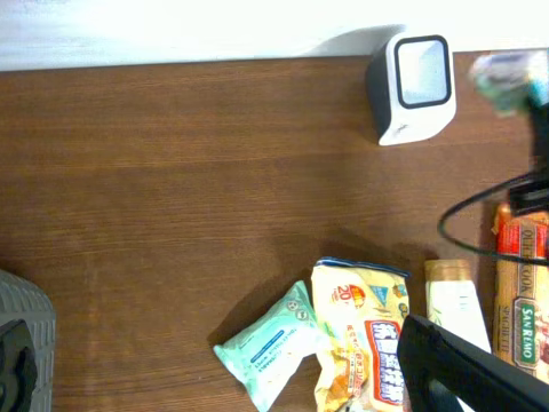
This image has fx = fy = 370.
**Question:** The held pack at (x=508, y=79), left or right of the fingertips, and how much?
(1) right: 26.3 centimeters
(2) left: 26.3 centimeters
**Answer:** 1

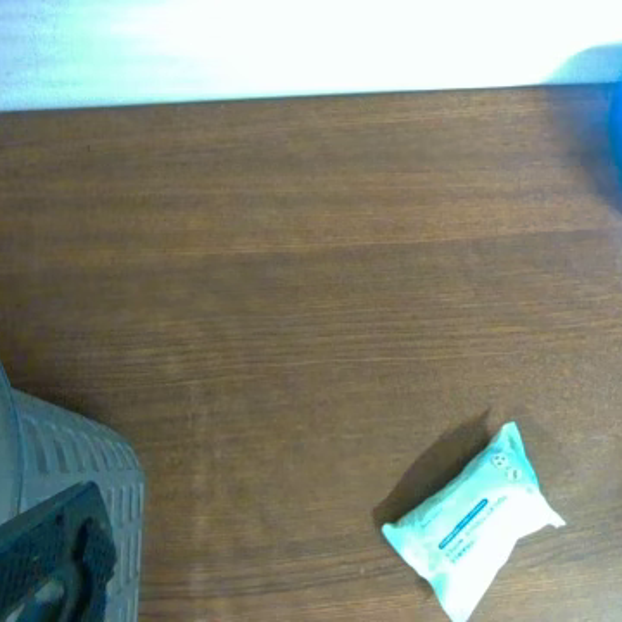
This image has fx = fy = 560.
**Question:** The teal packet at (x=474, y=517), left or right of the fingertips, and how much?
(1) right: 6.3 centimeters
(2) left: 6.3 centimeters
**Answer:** 1

